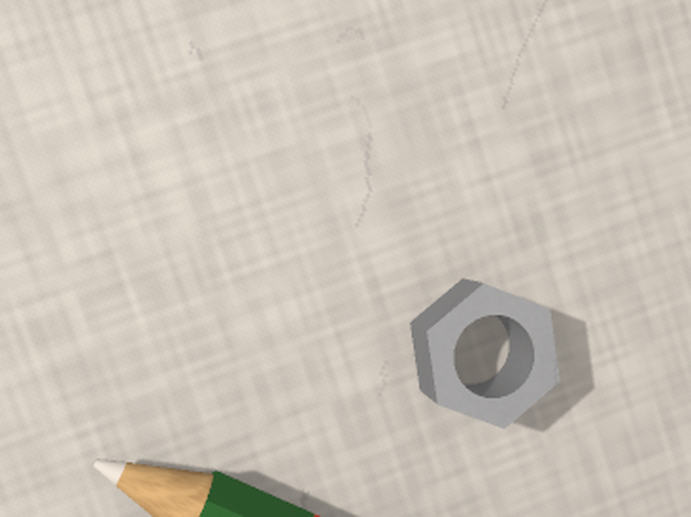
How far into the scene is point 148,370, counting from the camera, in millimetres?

105 millimetres

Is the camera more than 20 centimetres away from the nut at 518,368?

nope

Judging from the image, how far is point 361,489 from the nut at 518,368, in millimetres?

26 millimetres

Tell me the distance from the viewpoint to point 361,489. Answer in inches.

4.4 inches

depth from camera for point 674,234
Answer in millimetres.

116 millimetres

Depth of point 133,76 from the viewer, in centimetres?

10.2 centimetres

